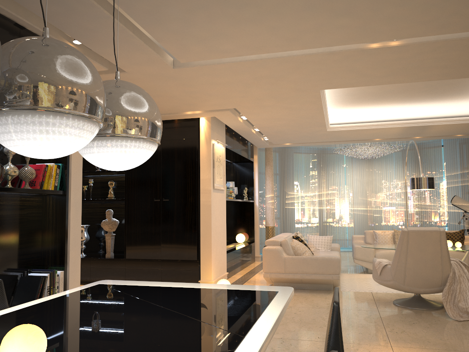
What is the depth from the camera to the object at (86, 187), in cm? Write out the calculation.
Opposite edges: (92, 178), (84, 200)
Actual size across the view: about 38.9 cm
Size in the image = sqrt((92 - 84)^2 + (200 - 178)^2) = 23 px
Focal length: about 410 px
Depth = focal length * actual size / size in the image = 410 * 38.9 / 23 = 693.4 cm
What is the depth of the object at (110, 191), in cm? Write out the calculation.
Opposite edges: (111, 180), (111, 199)
Actual size across the view: about 32.0 cm
Size in the image = 199 - 180 = 19 px
Depth = focal length * actual size / size in the image = 410 * 32.0 / 19 = 690.5 cm
